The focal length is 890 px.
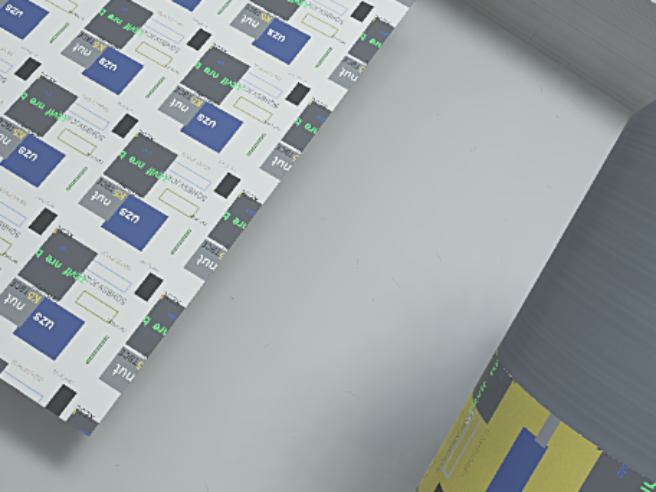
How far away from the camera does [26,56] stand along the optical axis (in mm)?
421

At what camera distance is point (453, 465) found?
243 millimetres

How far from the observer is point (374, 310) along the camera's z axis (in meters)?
0.413

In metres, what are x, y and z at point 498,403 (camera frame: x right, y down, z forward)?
(0.046, 0.042, 0.236)

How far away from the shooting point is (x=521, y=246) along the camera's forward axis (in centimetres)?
43.0

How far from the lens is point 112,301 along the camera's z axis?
0.373m

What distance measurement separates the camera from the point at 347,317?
41.1 centimetres

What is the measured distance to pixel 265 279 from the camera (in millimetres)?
422

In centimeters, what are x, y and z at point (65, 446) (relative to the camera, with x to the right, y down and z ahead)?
(-11.0, 8.4, 38.1)

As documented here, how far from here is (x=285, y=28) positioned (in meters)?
0.426

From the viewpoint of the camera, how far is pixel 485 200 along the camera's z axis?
44.4cm
